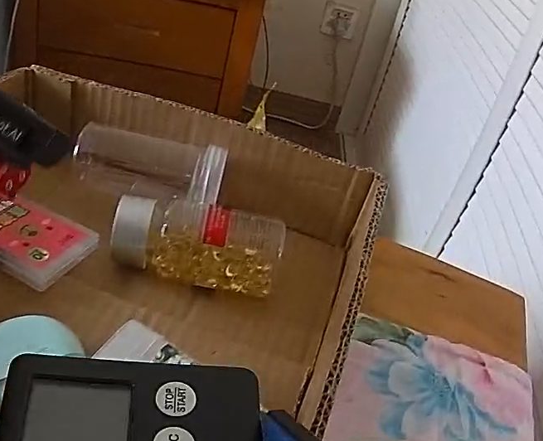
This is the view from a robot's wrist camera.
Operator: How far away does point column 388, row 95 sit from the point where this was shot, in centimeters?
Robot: Approximately 143 centimeters
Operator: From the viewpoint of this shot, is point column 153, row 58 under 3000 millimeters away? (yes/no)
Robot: Yes
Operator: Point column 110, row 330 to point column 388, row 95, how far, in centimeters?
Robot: Approximately 123 centimeters
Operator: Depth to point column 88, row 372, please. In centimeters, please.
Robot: Approximately 13 centimeters
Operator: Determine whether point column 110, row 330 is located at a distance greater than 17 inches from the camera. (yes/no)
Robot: No
